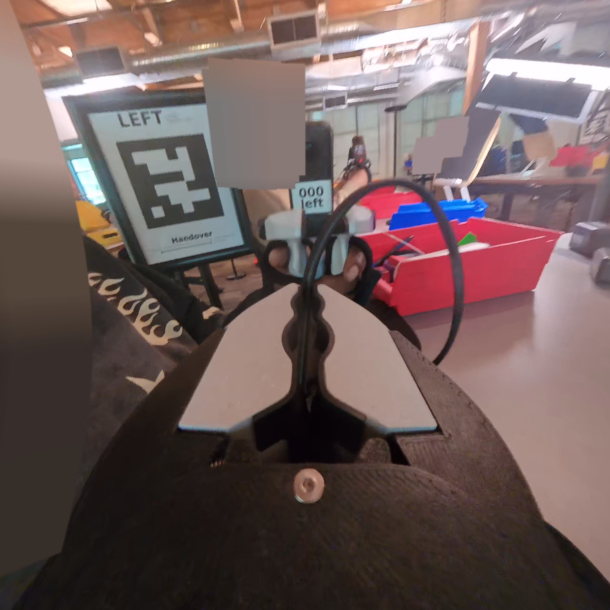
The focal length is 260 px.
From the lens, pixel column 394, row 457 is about 0.060 metres away.
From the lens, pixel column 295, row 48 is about 3.616 metres away.
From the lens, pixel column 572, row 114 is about 0.599 metres away.
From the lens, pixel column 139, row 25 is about 3.425 metres away.
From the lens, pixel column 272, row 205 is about 0.913 metres away.
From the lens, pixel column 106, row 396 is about 0.223 metres away.
